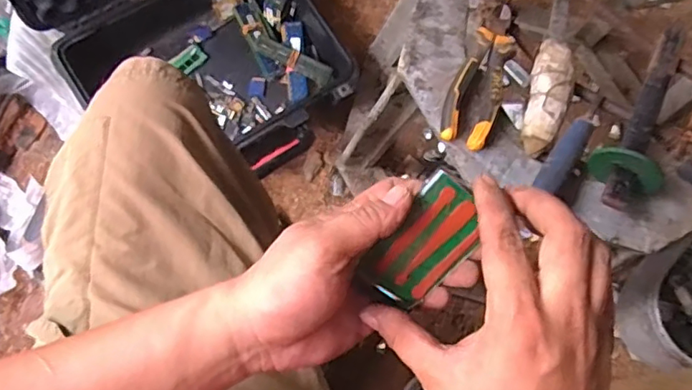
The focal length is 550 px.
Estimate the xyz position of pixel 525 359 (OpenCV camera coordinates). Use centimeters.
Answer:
(8.2, 7.5, 25.3)

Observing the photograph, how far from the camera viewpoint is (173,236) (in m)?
0.426

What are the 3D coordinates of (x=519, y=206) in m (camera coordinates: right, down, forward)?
(0.089, 0.006, 0.284)

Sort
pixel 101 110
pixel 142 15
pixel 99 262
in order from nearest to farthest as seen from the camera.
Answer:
pixel 99 262
pixel 101 110
pixel 142 15

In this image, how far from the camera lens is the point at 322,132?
3.014 feet

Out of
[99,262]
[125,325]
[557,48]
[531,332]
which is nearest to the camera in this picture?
[531,332]

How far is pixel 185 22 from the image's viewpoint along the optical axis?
2.952 ft

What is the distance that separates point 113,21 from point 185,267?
21.67 inches

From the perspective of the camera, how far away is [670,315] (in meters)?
0.814

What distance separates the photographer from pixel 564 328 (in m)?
0.257

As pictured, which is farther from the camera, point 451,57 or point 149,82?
point 451,57

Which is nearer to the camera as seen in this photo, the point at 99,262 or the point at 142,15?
the point at 99,262

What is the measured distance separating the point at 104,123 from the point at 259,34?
50.6 centimetres

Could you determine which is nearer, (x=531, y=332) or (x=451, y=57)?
(x=531, y=332)

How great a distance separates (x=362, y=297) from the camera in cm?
32.0

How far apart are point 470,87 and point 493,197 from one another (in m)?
0.300

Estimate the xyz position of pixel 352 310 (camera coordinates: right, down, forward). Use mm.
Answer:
(3, 66, 316)

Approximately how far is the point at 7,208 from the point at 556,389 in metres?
0.877

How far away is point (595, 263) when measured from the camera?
26.7cm

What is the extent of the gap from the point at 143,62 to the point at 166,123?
0.071 m

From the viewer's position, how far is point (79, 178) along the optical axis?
0.429m

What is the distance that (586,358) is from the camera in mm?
260
